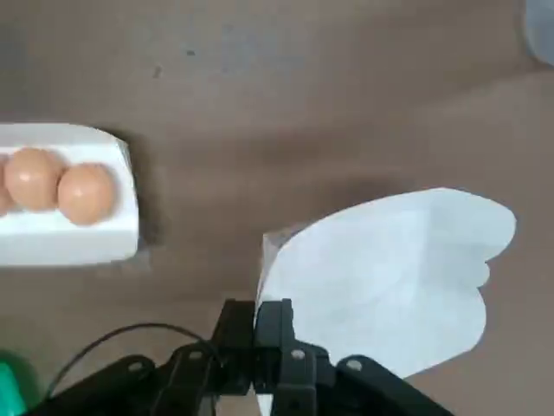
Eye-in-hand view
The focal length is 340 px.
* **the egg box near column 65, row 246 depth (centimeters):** 31.9
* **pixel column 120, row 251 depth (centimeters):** 31.6
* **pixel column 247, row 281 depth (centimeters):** 36.3
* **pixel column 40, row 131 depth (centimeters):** 28.6
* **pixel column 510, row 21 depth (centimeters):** 29.2
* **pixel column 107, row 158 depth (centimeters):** 30.8
